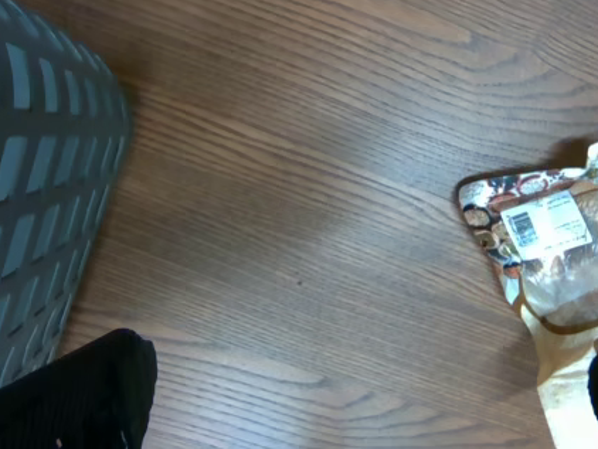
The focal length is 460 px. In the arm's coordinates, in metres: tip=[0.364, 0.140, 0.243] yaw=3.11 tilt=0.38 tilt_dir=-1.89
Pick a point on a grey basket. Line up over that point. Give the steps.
Grey basket: pixel (21, 118)
Spot straight below the gripper: (330, 208)
Offset right in the picture ≈ -0.119 m
Offset up in the picture ≈ 0.054 m
Picture right, in the arm's axes = (cos(yaw), sin(yaw)) = (cos(3.11), sin(3.11)) = (-1.000, 0.032)
Picture up, in the arm's axes = (-sin(yaw), cos(yaw)) = (-0.032, -1.000)
Move = offset right × picture right + offset up × picture up = -0.119 × (-1.000, 0.032) + 0.054 × (-0.032, -1.000) = (0.117, -0.058) m
New position = tip + move = (0.364, 0.140) + (0.117, -0.058) = (0.481, 0.082) m
Distance to move = √(0.117² + (-0.058)²) = 0.131 m
Lined up before the move (within 0.02 m)? 0.131 ≥ 0.02, so no
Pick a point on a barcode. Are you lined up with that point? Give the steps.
Barcode: pixel (523, 227)
Spot straight below the gripper: (330, 208)
Offset right in the picture ≈ 0.134 m
Offset up in the picture ≈ -0.009 m
Picture right, in the arm's axes = (cos(yaw), sin(yaw)) = (cos(3.11), sin(3.11)) = (-1.000, 0.032)
Picture up, in the arm's axes = (-sin(yaw), cos(yaw)) = (-0.032, -1.000)
Move = offset right × picture right + offset up × picture up = 0.134 × (-1.000, 0.032) + (-0.009) × (-0.032, -1.000) = (-0.134, 0.013) m
New position = tip + move = (0.364, 0.140) + (-0.134, 0.013) = (0.230, 0.153) m
Distance to move = √((-0.134)² + 0.013²) = 0.135 m
Lined up (within 0.02 m)? 0.135 ≥ 0.02, so no
